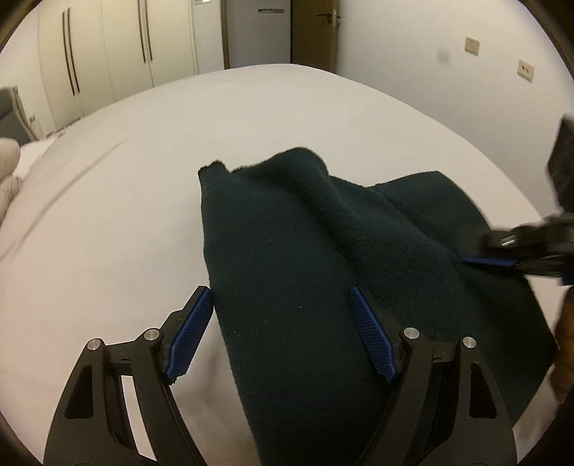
Out of point (254, 195) and point (225, 393), which one is the farther away? point (254, 195)
Out of point (354, 354) and point (291, 48), which one is the farther away? point (291, 48)
Out of point (321, 333) and point (114, 152), which one is the farther away? point (114, 152)
In this picture, how far from the camera is point (216, 60)? Answer in inches. 64.2 in
What's the distance between point (114, 152) and point (216, 60)? Answer in inches. 81.3 in
Give an estimate of the distance between point (225, 393) and point (291, 48). Answer in inches. 137.2 in
